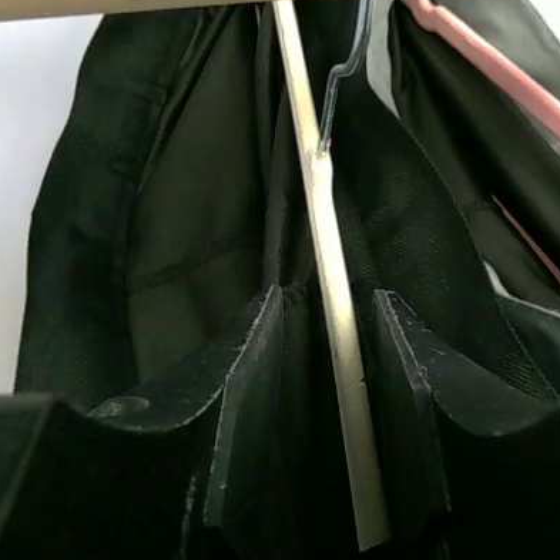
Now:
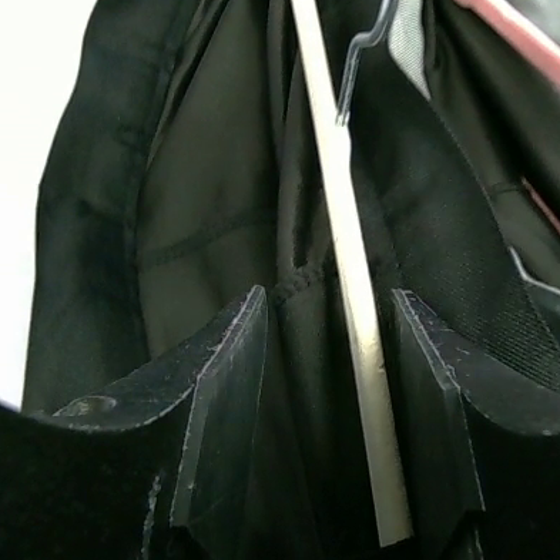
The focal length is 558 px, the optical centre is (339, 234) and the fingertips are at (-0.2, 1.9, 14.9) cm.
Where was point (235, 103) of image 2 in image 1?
[223, 134]
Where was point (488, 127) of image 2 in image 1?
[458, 148]
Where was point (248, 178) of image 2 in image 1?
[235, 205]
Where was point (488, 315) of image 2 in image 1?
[464, 327]
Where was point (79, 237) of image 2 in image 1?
[69, 262]
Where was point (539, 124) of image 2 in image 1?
[508, 145]
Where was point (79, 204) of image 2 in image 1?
[70, 230]
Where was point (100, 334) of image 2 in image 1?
[88, 356]
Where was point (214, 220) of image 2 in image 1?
[201, 245]
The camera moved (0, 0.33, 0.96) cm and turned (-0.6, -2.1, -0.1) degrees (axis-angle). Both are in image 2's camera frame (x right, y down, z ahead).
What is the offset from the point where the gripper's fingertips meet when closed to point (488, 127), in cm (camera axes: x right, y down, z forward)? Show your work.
Match in image 1: (458, 148)
Lens distortion: small, but the shift is too small to rely on once the turn is undone
Depth by eye ≈ 24.4 cm
Right of the camera = (x - centre x) · depth / focal length = (488 - 339) · 24.4 / 558 = 6.5 cm
Down from the camera = (y - centre y) · depth / focal length = (127 - 234) · 24.4 / 558 = -4.7 cm
Offset = (right, down, depth) - fingertips = (6.5, -4.7, 24.4) - (-0.2, 1.9, 14.9) = (6.7, -6.6, 9.5) cm
Would closing now pinch that exact spot? no
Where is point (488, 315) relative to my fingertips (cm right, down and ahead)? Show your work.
Match in image 1: (464, 327)
Lens distortion: small
Corrected for the turn = (464, 327) rotated by (0.6, 2.1, 0.1) degrees = (485, 322)
Parallax in y = 322 - 315 = 7 px, too small to triangulate
Depth by eye ≈ 13.8 cm
Right of the camera = (x - centre x) · depth / focal length = (488 - 339) · 13.8 / 558 = 3.7 cm
Down from the camera = (y - centre y) · depth / focal length = (315 - 234) · 13.8 / 558 = 2.0 cm
Offset = (right, down, depth) - fingertips = (3.7, 2.0, 13.8) - (-0.2, 1.9, 14.9) = (3.9, 0.1, -1.1) cm
Would closing now pinch that exact spot? maybe
